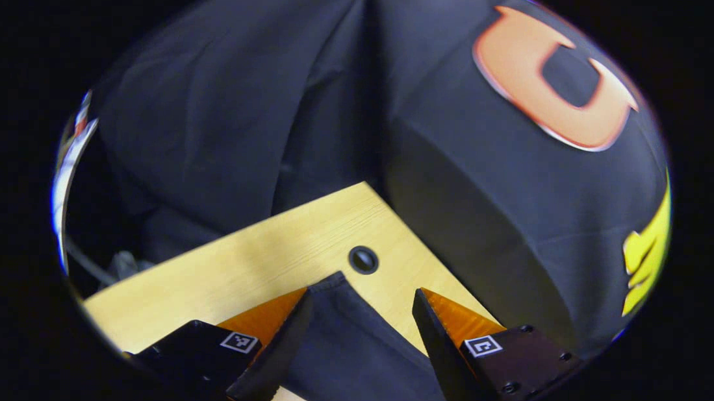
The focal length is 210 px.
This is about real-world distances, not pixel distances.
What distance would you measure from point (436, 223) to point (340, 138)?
31.3 centimetres

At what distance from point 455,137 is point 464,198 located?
0.115 m

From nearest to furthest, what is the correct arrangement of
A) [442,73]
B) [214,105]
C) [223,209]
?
[442,73]
[214,105]
[223,209]

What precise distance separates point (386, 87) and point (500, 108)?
0.211 m

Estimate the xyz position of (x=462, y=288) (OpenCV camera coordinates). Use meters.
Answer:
(0.236, 0.224, 0.387)

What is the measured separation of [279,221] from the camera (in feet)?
1.186

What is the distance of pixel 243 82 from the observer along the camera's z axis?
0.328 m

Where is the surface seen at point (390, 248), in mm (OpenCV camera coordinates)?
(70, 113, 417)

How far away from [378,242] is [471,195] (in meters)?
0.214

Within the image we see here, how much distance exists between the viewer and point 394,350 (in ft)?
0.853

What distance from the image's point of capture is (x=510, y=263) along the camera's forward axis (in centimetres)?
27.5

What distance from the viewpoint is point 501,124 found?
238 mm

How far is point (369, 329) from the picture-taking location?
27.8 cm

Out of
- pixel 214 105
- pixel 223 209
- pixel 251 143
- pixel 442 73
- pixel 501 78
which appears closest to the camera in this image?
pixel 501 78

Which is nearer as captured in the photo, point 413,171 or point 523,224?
point 523,224

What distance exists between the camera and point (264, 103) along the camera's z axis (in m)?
0.401

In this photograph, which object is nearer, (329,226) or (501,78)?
(501,78)

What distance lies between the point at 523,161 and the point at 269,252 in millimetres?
431

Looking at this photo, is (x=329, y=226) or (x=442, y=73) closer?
(x=442, y=73)

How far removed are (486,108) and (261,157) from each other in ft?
1.779

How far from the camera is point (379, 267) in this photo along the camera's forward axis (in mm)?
374

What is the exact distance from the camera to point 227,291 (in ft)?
0.775

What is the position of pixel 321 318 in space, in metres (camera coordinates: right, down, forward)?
(-0.057, 0.201, 0.265)
